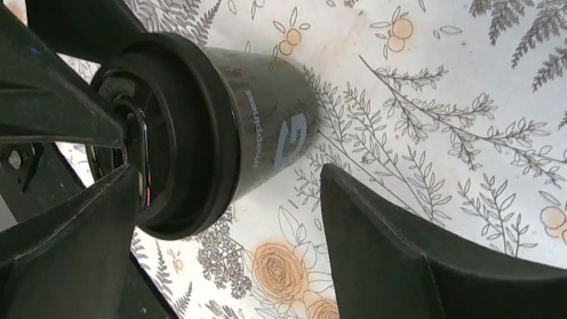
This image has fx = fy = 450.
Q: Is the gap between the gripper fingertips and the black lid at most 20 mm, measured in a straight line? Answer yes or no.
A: No.
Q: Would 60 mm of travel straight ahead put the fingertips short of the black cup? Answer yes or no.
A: No.
